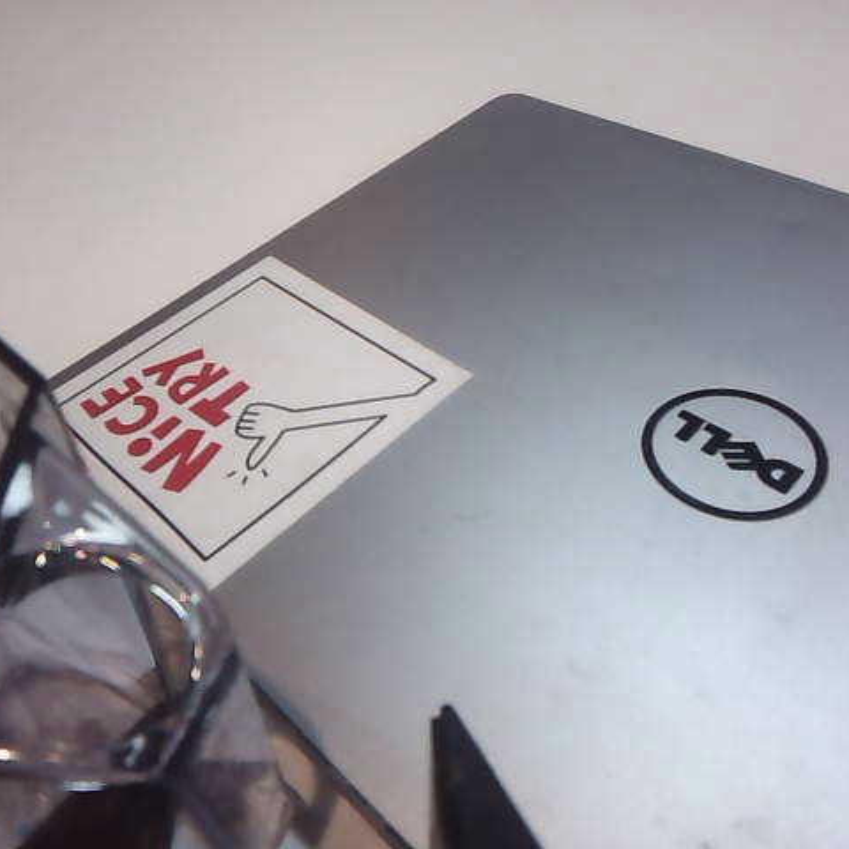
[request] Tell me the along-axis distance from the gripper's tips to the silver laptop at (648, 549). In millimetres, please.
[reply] Looks like 74 millimetres.
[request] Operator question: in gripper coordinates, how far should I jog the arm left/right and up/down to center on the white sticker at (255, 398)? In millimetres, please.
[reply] Move 29 millimetres left and 28 millimetres down.
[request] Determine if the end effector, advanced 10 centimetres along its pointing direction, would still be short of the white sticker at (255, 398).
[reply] yes
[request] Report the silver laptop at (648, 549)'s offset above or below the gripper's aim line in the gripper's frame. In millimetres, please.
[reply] Move 33 millimetres down.
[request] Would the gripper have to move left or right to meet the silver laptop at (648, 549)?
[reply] Right, no doubt.
